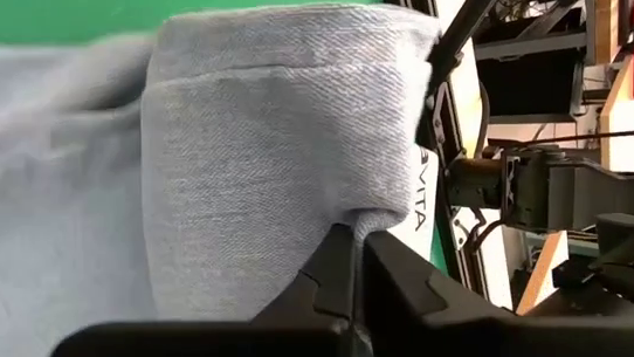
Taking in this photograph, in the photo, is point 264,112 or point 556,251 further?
point 556,251

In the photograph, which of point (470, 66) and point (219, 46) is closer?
point (219, 46)

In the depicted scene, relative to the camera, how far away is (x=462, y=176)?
17.95 inches

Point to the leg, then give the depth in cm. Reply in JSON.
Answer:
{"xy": [288, 40], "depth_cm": 10.4}

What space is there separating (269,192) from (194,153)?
28 millimetres

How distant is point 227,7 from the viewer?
25.9cm

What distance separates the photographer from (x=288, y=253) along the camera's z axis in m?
0.118

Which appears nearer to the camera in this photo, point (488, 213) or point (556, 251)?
point (488, 213)

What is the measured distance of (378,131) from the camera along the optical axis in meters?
0.100

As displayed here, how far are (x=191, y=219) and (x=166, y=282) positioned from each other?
0.092 ft

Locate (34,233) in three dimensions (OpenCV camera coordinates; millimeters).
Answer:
(-137, 27, 179)

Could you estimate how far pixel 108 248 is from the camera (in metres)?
0.202

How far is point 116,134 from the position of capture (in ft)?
0.654

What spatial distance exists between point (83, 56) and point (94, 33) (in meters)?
0.020

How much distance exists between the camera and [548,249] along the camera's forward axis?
33.80 inches

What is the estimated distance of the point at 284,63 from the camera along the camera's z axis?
0.106 metres

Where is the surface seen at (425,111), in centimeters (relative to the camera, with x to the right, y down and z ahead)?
(12.1, -7.5, 42.4)

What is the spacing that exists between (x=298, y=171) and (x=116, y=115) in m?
0.135
